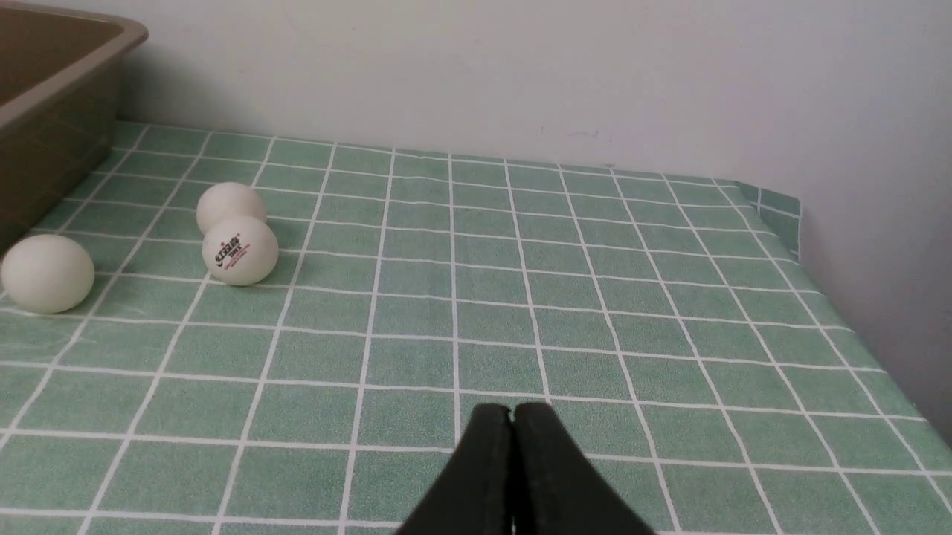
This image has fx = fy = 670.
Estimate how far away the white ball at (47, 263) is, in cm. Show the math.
Real size ~ 3.9 cm
Edges: (47, 234), (47, 313)
Size in pixels = 313 - 234 = 79 px
Depth = focal length * real size / size in pixels = 670 * 3.9 / 79 = 33.1 cm
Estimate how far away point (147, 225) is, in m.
0.422
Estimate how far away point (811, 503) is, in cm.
31.2
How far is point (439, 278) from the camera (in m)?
0.418
